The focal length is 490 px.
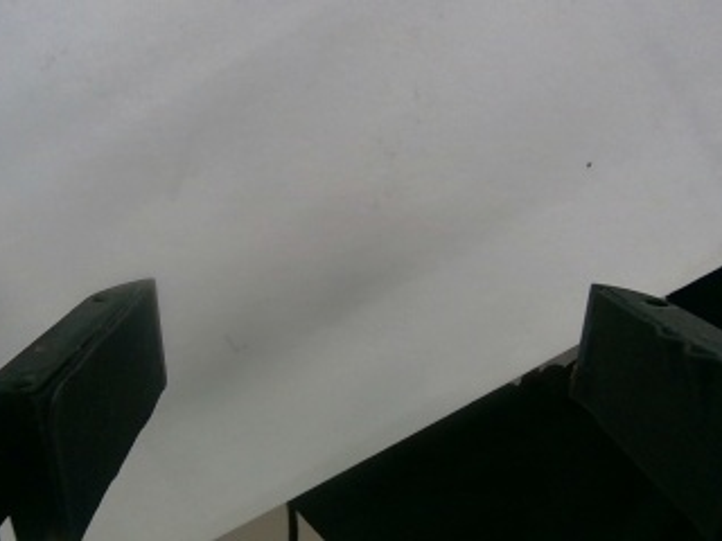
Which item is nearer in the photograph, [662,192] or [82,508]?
[82,508]

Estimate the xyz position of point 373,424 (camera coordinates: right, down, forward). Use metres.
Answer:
(0.004, 0.056, 0.177)

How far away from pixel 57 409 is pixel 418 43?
0.143 meters

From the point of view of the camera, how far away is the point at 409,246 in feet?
0.547

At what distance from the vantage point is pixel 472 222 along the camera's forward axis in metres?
0.168

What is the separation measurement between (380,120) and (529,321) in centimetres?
8.6

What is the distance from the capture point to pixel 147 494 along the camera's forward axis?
17.4 cm

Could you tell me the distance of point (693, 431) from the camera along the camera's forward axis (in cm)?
7.2

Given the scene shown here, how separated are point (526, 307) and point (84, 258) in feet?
0.497

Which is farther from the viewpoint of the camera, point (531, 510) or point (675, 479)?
point (531, 510)

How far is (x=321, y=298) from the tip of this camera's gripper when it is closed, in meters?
0.055

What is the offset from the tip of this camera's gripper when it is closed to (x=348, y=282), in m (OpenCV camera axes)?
(-0.004, -0.003, 0.053)

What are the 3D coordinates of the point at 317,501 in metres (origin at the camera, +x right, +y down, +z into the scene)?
(-0.017, 0.089, 0.187)

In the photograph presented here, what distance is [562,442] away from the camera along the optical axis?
190mm

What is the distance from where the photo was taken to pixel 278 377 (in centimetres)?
17.1

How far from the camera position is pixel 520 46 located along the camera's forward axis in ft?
0.521

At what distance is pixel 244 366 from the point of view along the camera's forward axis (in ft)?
0.553

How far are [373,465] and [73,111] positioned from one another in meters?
0.160

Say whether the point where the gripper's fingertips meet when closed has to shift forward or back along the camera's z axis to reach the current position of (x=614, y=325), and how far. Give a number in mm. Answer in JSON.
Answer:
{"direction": "back", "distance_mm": 28}

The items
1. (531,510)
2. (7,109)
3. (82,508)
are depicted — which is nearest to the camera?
(82,508)

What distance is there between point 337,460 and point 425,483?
0.036 m

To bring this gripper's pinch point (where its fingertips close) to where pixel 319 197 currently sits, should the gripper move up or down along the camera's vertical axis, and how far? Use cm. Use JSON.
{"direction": "up", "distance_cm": 3.2}

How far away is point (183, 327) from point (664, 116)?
0.174 metres

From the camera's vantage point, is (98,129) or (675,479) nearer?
(675,479)

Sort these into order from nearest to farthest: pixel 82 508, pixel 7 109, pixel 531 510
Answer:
pixel 82 508, pixel 7 109, pixel 531 510

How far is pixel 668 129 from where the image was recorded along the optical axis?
16.9 cm

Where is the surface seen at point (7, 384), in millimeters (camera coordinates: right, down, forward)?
(-45, 14, 58)
